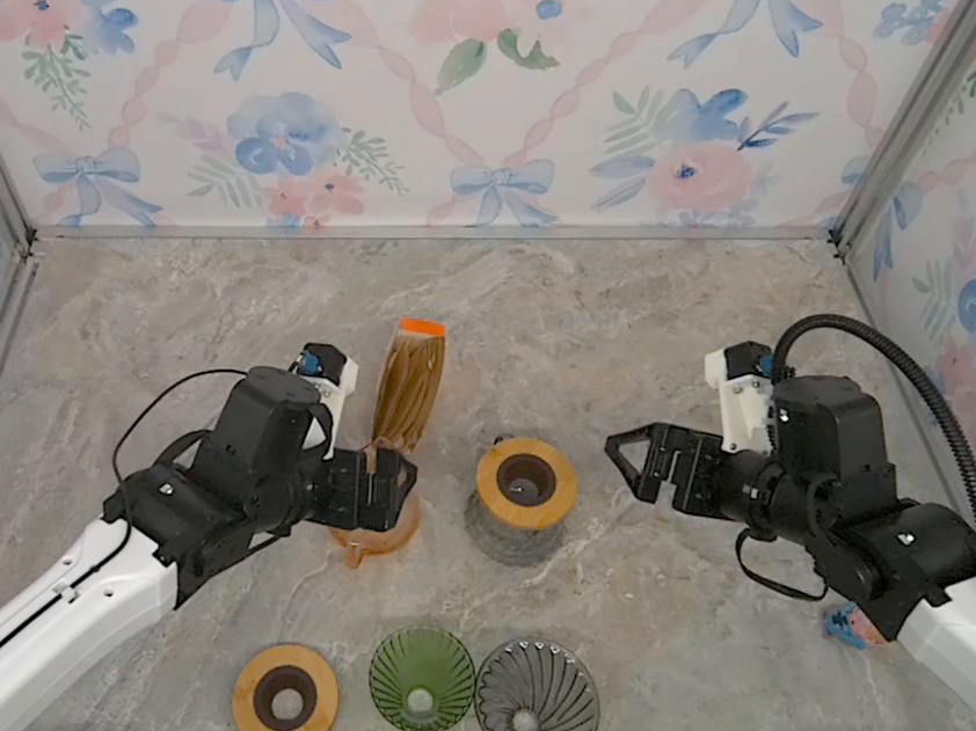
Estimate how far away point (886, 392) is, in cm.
108.3
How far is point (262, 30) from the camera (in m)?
1.048
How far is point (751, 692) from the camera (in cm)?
85.1
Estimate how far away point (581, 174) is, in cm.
122.0
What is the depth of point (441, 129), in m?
1.160
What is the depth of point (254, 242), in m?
1.244
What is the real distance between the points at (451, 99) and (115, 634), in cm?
80.6
